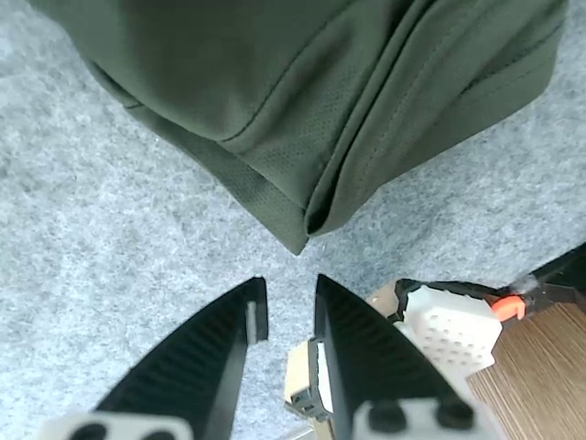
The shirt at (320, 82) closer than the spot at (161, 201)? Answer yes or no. yes
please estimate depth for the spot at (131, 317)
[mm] 182 mm
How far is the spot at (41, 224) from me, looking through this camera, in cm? 14 cm
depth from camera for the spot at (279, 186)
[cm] 14 cm
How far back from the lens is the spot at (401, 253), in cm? 19 cm
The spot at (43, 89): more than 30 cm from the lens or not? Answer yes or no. no
